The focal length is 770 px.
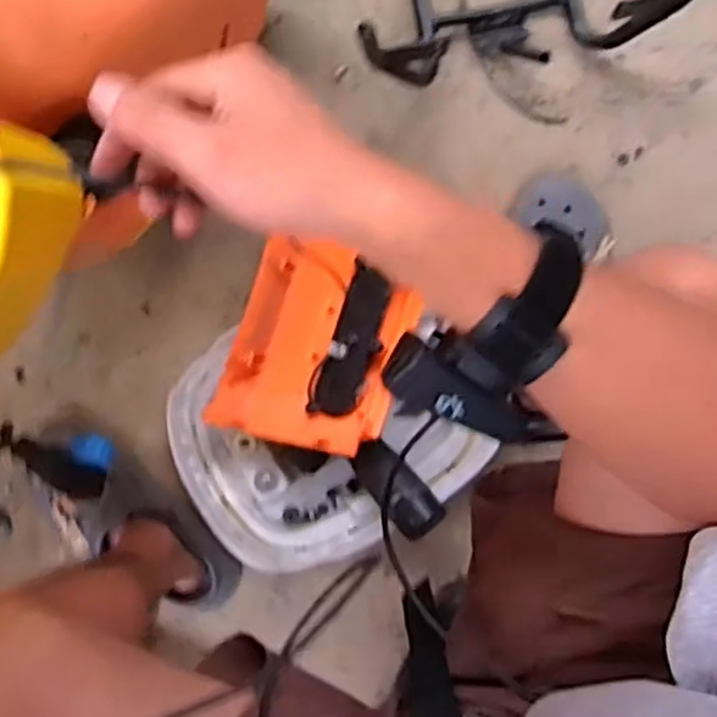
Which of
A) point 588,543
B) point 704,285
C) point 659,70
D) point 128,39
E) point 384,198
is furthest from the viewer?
point 659,70

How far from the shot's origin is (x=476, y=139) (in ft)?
2.829

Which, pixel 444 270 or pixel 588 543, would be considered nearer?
pixel 444 270

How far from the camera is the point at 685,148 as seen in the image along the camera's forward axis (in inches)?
32.36

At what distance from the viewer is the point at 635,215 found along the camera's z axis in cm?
83.9

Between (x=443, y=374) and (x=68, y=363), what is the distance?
651 millimetres

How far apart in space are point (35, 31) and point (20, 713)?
417mm

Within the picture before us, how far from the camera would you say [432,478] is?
81.0 cm

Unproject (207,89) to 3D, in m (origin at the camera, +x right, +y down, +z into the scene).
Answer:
(-0.063, -0.113, 0.322)

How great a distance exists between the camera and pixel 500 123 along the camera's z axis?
0.852 m

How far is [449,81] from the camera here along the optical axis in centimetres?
84.9

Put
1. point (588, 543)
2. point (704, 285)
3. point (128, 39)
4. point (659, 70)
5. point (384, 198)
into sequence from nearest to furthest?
point (384, 198)
point (704, 285)
point (588, 543)
point (128, 39)
point (659, 70)

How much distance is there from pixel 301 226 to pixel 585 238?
542 millimetres

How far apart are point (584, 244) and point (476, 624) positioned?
0.413m

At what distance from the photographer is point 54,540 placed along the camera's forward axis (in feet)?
2.890

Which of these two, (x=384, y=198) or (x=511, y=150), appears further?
(x=511, y=150)

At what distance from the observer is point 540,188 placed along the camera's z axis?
0.783 metres

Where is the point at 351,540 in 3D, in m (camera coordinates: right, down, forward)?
(-0.007, 0.196, 0.823)

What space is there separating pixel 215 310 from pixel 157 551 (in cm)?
27.6

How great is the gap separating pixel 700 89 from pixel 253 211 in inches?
26.82

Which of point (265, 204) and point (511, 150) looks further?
point (511, 150)

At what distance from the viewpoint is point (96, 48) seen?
52.0 cm

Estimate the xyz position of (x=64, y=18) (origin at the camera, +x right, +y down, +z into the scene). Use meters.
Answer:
(-0.192, -0.221, 0.500)
